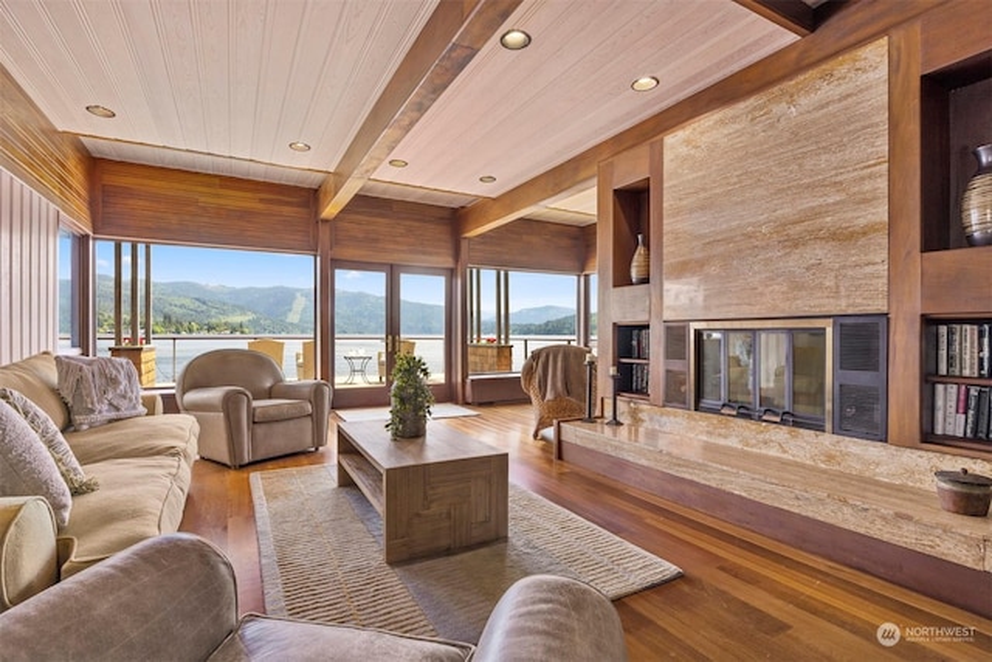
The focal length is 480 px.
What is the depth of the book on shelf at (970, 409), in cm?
229.3
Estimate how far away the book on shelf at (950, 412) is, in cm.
235.2
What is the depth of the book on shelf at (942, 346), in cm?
239.5
